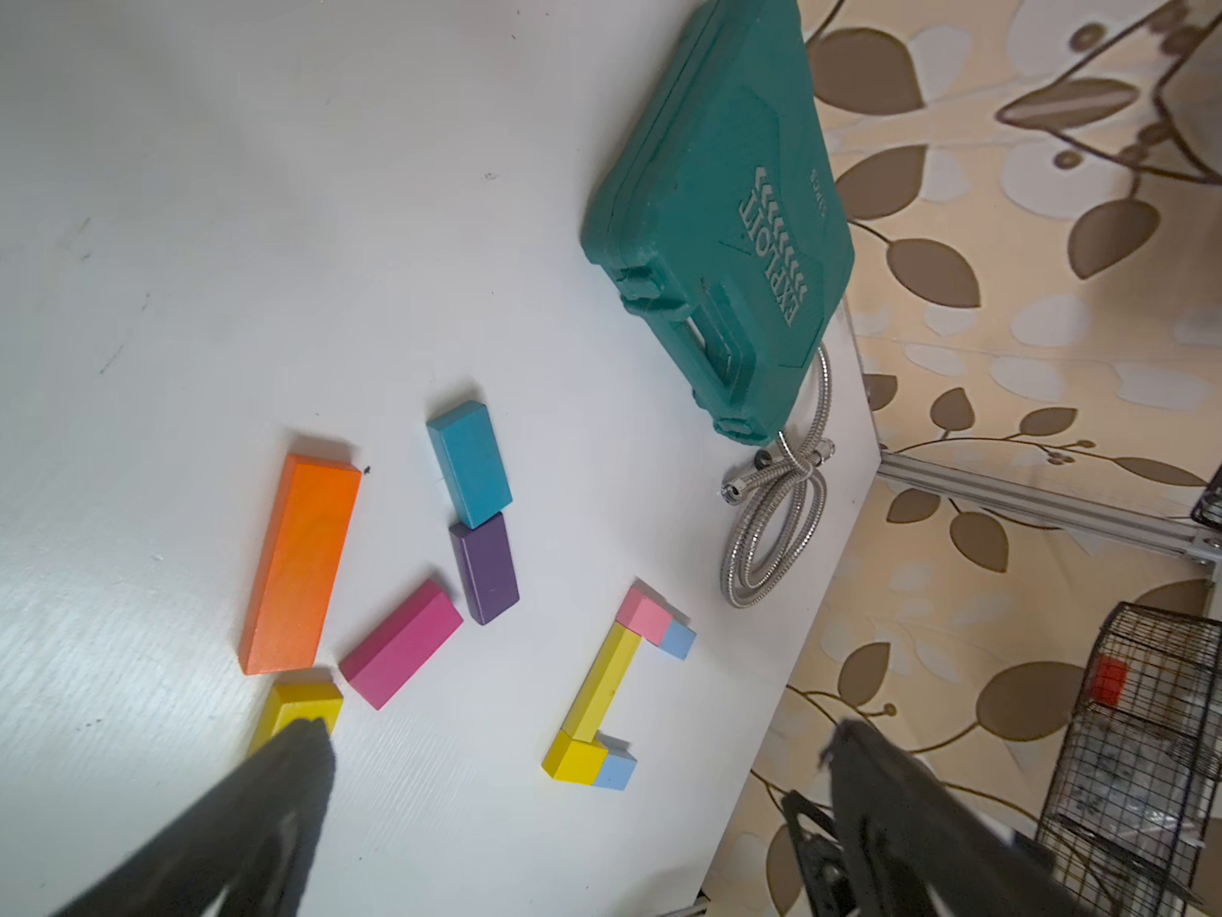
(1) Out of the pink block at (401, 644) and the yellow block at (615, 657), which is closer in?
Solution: That would be the pink block.
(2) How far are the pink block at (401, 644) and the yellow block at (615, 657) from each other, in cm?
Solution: 19.8 centimeters
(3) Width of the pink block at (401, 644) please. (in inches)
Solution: Around 1.2 inches, I'd say.
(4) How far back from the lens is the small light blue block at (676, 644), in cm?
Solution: Close to 47.3 centimeters.
